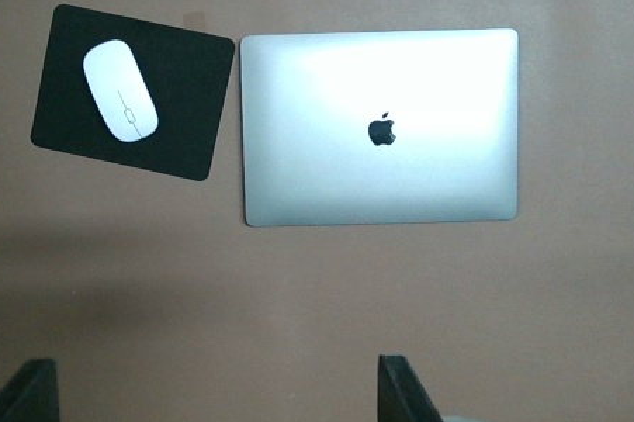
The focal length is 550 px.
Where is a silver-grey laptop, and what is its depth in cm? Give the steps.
Pixel: (377, 127)
Edge pixels: (243, 131), (516, 123)
Apparent size = sqrt((516 - 243)^2 + (131 - 123)^2) = 273 px
Physical size ≈ 30.0 cm
Distance = focal length * physical size / apparent size = 550 * 30.0 / 273 = 60.4 cm
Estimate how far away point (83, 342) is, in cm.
63.2
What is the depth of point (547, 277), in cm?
61.4
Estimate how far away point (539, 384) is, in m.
0.62
